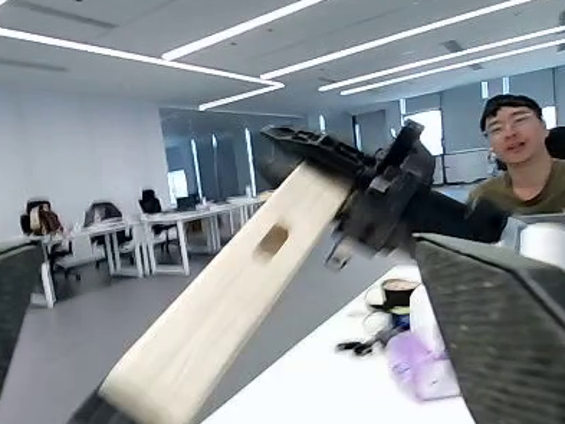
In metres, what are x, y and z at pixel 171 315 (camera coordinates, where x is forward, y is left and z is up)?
(0.197, 0.052, -0.048)

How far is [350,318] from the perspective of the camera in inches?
45.15

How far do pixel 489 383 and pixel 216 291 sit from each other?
15.0 cm

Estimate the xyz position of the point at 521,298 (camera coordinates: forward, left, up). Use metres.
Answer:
(0.064, -0.034, -0.012)

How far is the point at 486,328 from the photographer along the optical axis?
0.071 m

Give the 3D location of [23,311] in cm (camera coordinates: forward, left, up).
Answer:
(8.1, 5.1, -1.9)

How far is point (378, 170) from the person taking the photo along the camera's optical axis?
0.276 meters

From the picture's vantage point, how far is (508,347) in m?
0.066

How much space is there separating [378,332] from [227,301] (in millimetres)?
852

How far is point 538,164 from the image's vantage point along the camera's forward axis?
1210 mm

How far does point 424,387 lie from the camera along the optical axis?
69.2 centimetres

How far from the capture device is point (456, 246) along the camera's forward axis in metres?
0.084

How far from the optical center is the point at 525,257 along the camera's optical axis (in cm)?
7.2

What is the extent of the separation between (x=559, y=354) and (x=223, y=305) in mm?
160

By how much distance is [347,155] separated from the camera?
0.276 metres
